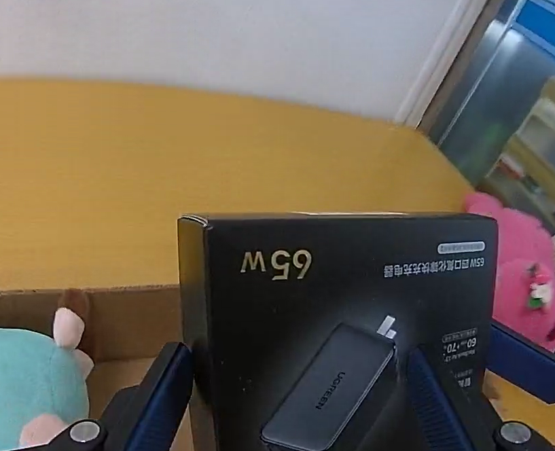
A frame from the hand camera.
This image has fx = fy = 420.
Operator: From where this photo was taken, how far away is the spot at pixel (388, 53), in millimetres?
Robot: approximately 789 mm
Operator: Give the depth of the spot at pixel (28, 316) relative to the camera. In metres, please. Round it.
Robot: approximately 0.23 m
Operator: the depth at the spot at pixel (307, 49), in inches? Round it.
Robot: approximately 29 in
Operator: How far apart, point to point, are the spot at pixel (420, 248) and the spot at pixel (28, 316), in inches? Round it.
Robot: approximately 10 in
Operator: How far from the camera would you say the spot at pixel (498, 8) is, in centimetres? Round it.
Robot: approximately 73 cm
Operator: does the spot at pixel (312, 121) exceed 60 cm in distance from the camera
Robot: yes
